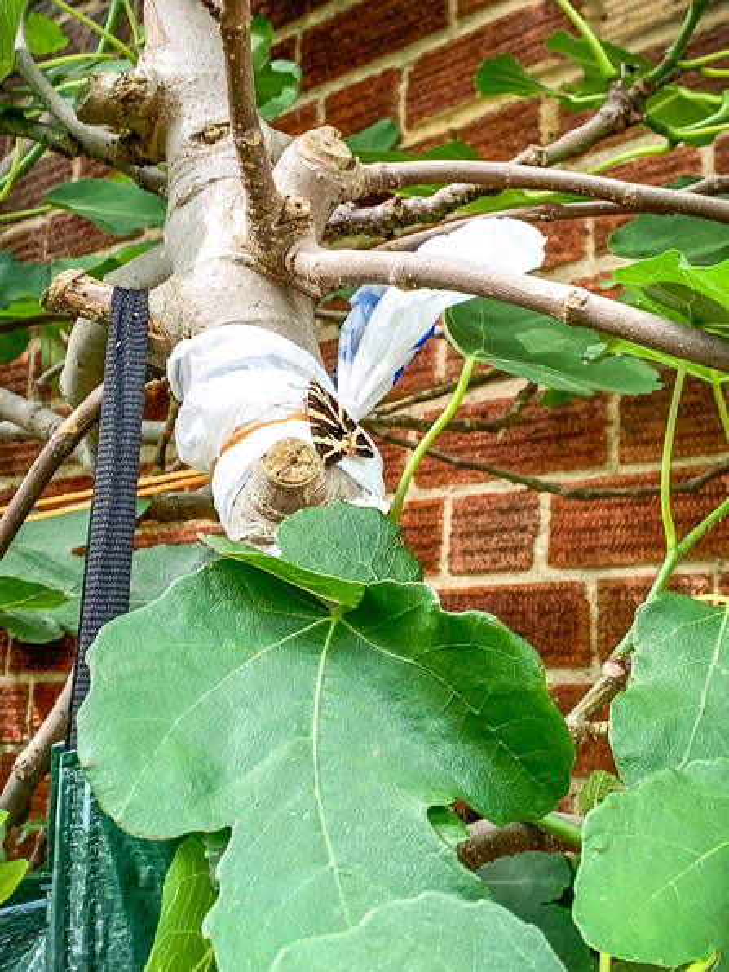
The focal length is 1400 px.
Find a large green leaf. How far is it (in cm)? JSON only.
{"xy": [545, 349], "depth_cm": 78.2}
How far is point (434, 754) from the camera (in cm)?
55.5
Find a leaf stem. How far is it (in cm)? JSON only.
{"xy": [667, 460], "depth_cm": 72.5}
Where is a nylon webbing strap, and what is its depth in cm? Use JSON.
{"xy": [114, 483], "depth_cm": 62.9}
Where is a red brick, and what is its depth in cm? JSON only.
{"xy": [525, 441], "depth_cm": 111.1}
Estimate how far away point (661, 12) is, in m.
1.082
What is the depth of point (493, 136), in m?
1.182
